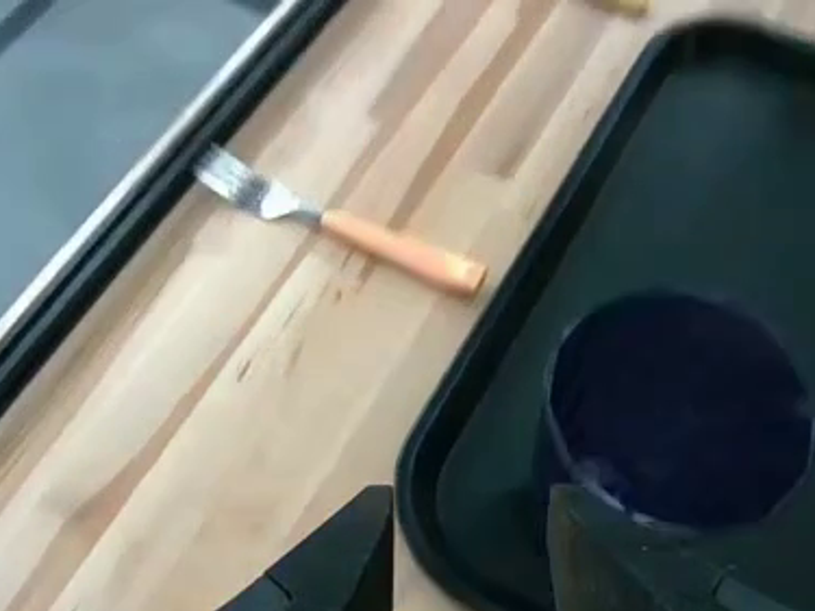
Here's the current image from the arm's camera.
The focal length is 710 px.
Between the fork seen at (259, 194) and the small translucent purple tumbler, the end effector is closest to the small translucent purple tumbler.
